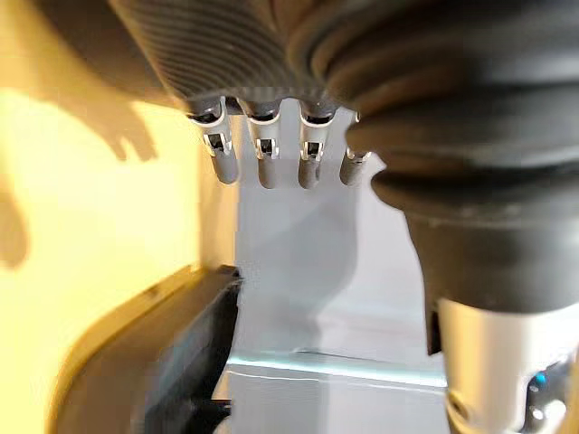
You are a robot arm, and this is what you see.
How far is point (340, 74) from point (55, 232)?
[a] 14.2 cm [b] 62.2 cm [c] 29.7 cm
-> a
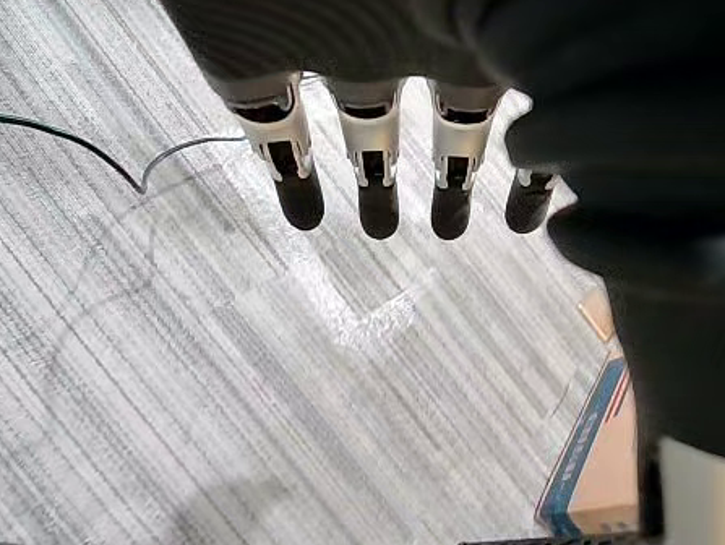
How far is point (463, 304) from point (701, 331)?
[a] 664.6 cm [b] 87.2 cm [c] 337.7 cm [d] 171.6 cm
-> b
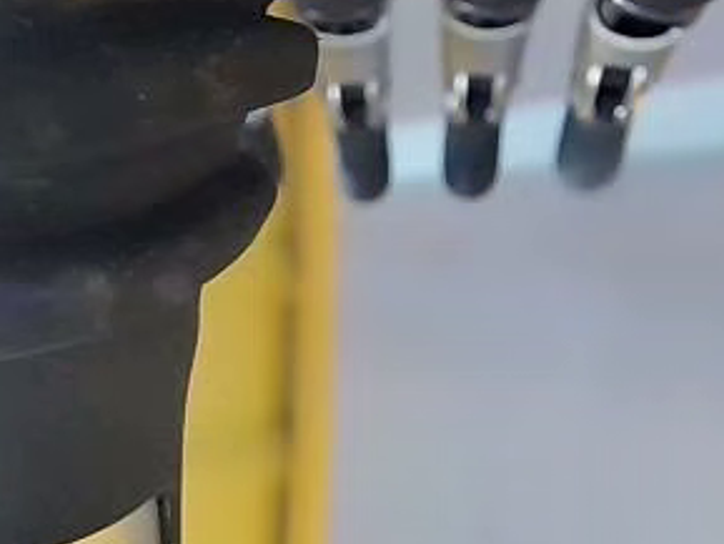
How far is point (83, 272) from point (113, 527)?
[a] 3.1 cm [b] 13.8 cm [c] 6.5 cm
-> a
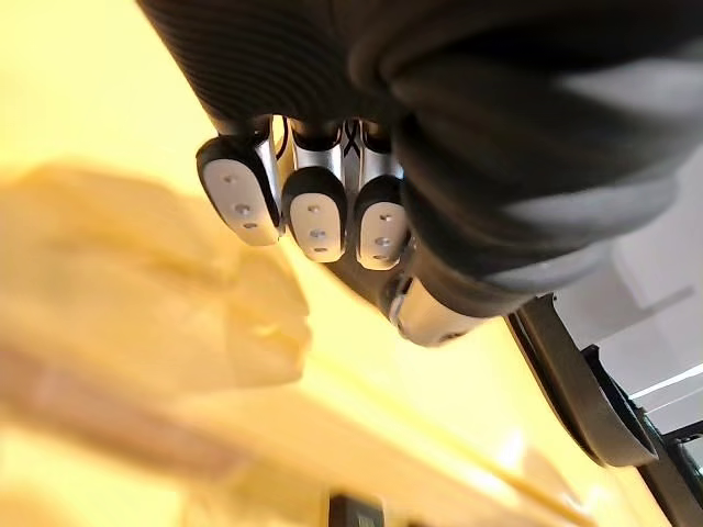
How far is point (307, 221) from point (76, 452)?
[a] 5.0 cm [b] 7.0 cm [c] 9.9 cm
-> c
